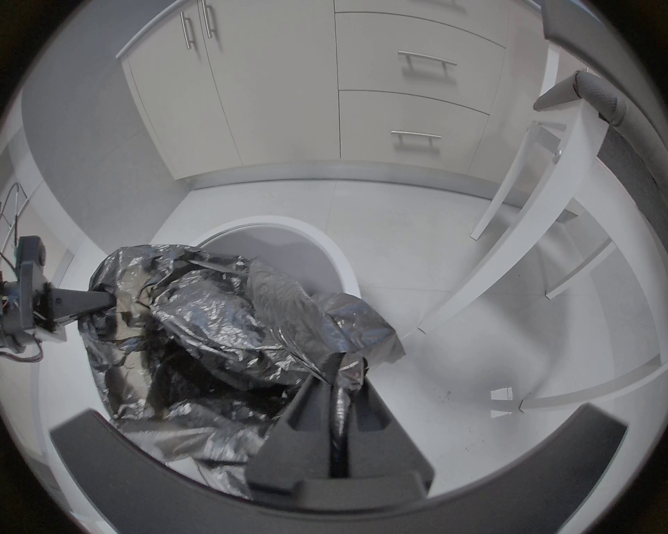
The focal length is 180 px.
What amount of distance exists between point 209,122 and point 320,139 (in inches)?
15.95

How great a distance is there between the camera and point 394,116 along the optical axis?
406 mm

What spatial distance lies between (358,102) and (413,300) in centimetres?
54.7

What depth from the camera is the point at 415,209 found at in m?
0.564

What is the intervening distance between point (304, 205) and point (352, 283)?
51.0cm

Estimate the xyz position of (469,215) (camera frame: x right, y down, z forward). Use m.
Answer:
(0.494, -0.190, 0.545)

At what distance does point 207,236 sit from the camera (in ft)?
0.624

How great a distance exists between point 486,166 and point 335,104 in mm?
536

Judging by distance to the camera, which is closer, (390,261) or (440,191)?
(390,261)

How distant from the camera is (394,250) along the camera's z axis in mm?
472

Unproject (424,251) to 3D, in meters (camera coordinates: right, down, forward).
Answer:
(0.252, -0.044, 0.466)

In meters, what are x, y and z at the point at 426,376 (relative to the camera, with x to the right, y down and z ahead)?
(0.185, 0.216, 0.299)

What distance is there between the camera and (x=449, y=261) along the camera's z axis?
44.3 centimetres

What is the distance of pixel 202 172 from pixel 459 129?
0.966m

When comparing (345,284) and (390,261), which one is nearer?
(345,284)

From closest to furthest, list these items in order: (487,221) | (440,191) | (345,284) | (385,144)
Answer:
(345,284)
(487,221)
(385,144)
(440,191)

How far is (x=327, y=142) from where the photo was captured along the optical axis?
50.6 centimetres

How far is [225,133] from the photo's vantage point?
478mm

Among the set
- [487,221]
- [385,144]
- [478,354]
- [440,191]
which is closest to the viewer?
[478,354]

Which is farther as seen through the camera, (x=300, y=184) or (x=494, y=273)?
(x=300, y=184)

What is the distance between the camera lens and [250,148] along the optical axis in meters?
0.531

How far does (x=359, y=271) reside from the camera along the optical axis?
44.1cm

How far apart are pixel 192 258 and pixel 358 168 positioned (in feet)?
2.055
